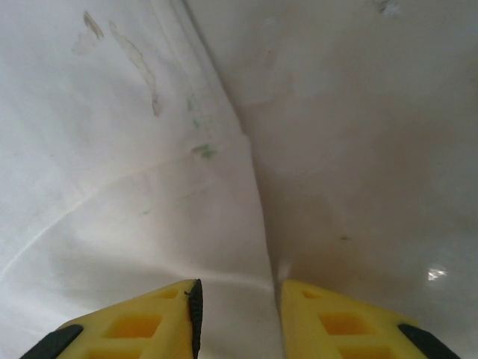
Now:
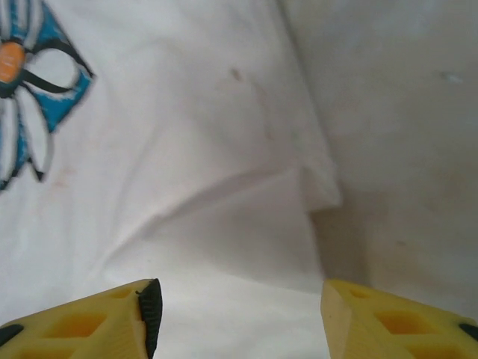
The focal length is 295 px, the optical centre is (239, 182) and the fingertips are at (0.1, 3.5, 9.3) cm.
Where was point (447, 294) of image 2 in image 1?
[399, 293]
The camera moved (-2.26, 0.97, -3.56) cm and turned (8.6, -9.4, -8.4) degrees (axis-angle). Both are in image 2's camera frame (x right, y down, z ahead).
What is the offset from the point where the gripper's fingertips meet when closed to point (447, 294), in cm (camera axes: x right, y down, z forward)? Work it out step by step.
Match in image 1: (399, 293)
Lens distortion: small
Corrected for the turn = (399, 293) rotated by (-8.6, 9.4, 8.4) degrees = (460, 395)
Shift in y = 395 − 294 = 101 px
Pixels from centre = 395 − 182 = 213 px
Depth = (focal length × move down − pixels from centre × move ahead) / shift = (295 × 0.97 − 213 × (-3.56)) / 101 = (286.15 − (-758.28)) / 101 = 1044.43 / 101 = 10.3 cm
Right of the camera ≈ 7.4 cm
Down from the camera ≈ 4.0 cm
Offset = (right, down, depth) − fingertips = (7.4, 4.0, 10.3) − (0.1, 3.5, 9.3) = (7.3, 0.5, 1.0) cm
Between the fingers? no
